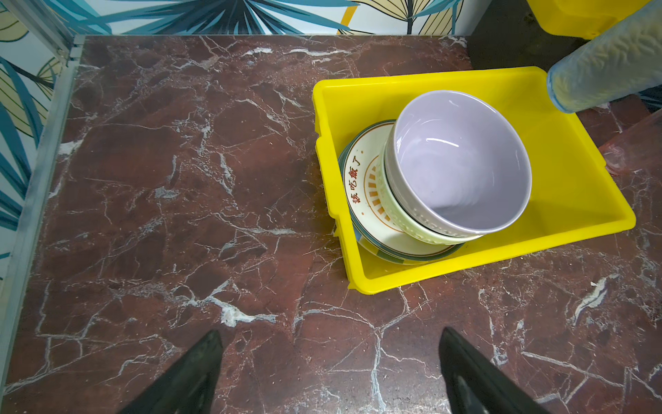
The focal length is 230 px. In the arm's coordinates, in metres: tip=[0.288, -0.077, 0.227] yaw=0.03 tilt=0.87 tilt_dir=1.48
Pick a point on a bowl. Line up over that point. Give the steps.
Bowl: at (456, 158)
Where the gripper would land: (303, 319)
Gap right in the image ~ 0.184 m
Gap up in the image ~ 0.177 m
Image right, in the arm's axes = (cos(yaw), sin(yaw)) = (cos(0.03), sin(0.03)) = (1.000, 0.030)
Image up, in the arm's axes = (-sin(yaw), cos(yaw)) = (-0.030, 1.000)
Move = gap right * image right + gap up * image up = 0.184 * (1.000, 0.030) + 0.177 * (-0.030, 1.000) = (0.179, 0.183) m
Goal = tip + move = (0.288, -0.077) + (0.179, 0.183) = (0.467, 0.106) m
Distance to move = sqrt(0.179**2 + 0.183**2) = 0.256 m
Lined up before moving (within 0.02 m)? 0.256 >= 0.02, so no
